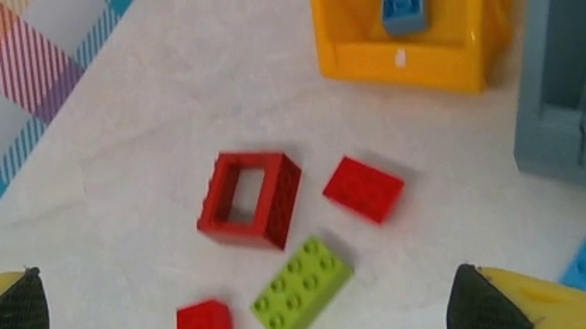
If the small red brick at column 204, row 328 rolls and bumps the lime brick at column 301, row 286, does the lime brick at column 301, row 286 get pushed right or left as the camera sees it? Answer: right
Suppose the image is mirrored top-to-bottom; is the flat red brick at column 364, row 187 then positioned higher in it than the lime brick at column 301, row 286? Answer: no
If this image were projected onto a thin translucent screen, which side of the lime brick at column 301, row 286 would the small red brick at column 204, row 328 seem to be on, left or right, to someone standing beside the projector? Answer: left
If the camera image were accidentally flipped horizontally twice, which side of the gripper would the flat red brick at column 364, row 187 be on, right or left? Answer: right
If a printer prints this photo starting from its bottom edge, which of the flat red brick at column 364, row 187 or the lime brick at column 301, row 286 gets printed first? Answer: the lime brick
